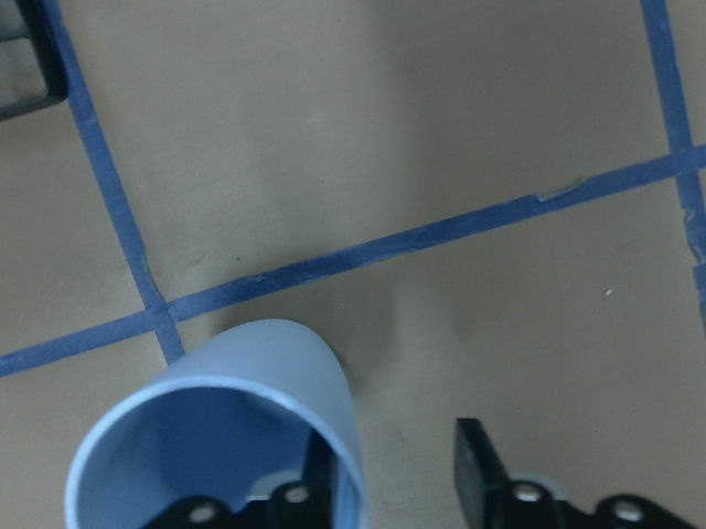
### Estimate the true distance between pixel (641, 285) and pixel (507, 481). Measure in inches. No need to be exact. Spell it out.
Six inches.

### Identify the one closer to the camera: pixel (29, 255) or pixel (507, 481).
Pixel (507, 481).

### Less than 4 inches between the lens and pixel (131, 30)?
No.

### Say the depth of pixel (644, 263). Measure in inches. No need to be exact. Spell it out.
Nine inches.

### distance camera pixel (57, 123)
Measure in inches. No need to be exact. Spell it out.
Eight inches.

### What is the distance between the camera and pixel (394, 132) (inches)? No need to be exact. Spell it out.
Nine inches.

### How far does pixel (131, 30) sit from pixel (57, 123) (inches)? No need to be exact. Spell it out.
Two inches.

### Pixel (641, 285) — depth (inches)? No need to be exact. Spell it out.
Nine inches.

